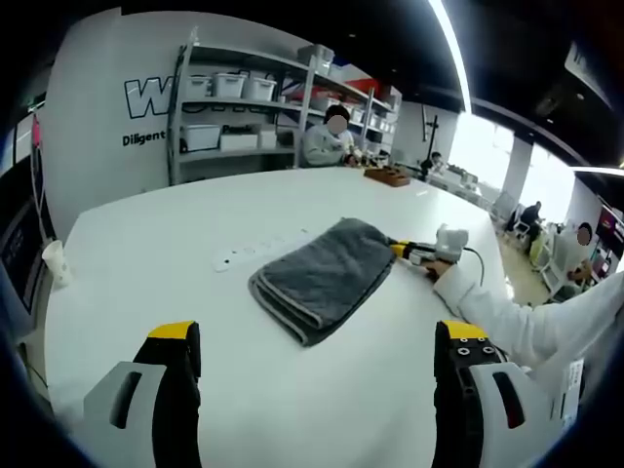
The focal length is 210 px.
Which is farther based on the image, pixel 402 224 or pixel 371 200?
pixel 371 200

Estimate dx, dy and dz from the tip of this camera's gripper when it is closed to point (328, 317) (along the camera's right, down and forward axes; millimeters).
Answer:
(20, 69, 155)

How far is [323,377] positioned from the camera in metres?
0.216

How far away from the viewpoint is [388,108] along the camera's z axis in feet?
12.106

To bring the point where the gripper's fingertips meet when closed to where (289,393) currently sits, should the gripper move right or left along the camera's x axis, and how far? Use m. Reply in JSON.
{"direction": "left", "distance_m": 0.029}

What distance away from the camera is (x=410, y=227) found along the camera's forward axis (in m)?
0.691

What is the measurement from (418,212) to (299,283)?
2.518 ft

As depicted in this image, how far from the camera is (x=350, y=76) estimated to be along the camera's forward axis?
3.323m

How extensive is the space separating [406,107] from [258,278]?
252.61 inches

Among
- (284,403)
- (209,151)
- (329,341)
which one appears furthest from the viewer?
(209,151)

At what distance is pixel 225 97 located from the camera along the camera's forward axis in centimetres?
149.9

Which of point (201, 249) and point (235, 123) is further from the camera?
point (235, 123)

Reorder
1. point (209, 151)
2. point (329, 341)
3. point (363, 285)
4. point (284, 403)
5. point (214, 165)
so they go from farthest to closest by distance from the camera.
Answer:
point (214, 165) → point (209, 151) → point (363, 285) → point (329, 341) → point (284, 403)

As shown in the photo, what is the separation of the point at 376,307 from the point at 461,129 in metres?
6.229

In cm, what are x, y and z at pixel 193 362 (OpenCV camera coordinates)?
(-6.3, 6.6, 7.7)

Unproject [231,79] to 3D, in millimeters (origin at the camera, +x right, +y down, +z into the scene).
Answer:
(-787, -1438, 1407)

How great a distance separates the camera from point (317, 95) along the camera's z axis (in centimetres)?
290.7

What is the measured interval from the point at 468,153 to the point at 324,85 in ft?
14.129

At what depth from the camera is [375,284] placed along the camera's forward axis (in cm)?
39.0

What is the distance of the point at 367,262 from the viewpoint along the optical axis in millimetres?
415

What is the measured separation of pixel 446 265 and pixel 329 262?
261 millimetres

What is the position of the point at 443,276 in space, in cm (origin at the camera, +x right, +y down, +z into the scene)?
(27.4, 9.1, 37.8)

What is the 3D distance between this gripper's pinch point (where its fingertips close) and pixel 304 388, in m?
0.157

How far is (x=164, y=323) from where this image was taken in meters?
0.228

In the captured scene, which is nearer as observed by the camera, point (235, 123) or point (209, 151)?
point (209, 151)

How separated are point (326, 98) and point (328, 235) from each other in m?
2.793

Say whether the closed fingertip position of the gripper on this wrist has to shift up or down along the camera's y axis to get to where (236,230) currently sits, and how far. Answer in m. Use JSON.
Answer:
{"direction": "up", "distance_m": 0.059}
